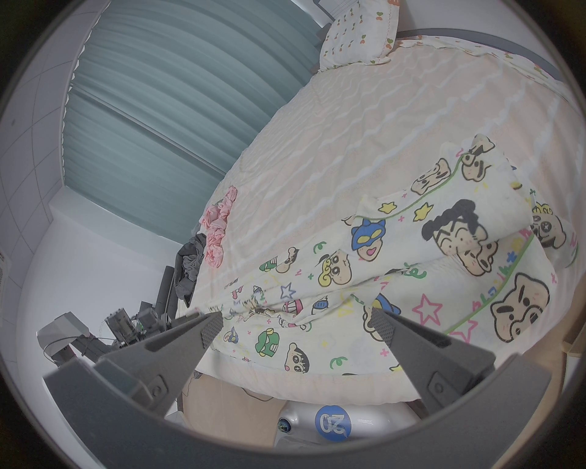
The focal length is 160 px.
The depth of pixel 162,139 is 114 cm.
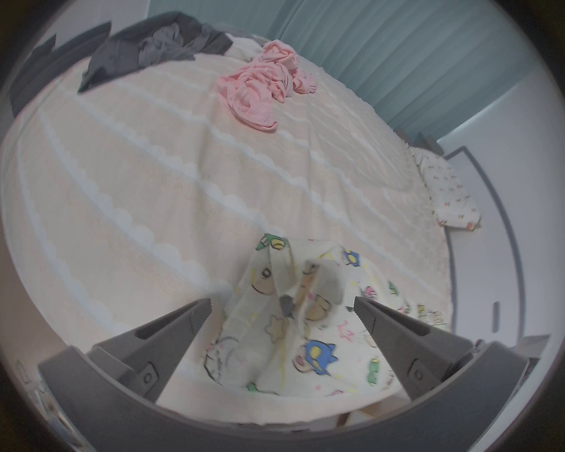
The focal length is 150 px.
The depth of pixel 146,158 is 12 cm.
